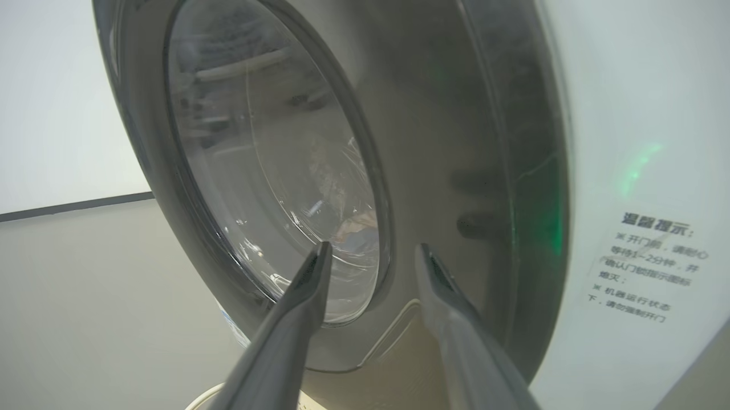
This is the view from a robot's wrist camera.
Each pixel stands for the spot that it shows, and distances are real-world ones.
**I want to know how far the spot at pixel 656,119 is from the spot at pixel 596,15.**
Roughly 3.3 cm.

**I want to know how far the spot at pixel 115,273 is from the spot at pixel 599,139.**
Roughly 121.4 cm.

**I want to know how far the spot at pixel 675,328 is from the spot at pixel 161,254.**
Roughly 118.3 cm.

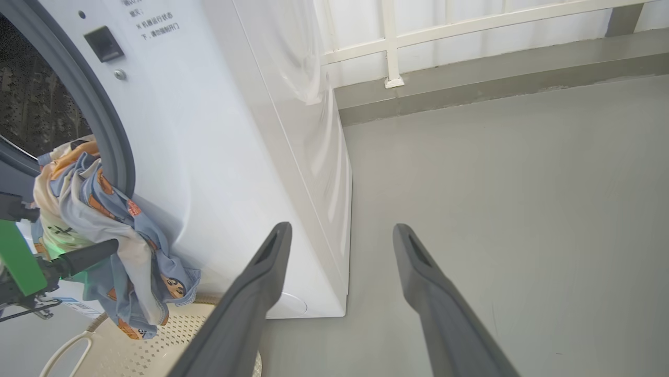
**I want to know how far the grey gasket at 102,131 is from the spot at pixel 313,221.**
Roughly 22.3 cm.

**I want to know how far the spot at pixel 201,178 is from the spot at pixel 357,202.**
Roughly 43.3 cm.

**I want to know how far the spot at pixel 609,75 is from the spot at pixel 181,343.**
Roughly 135.7 cm.

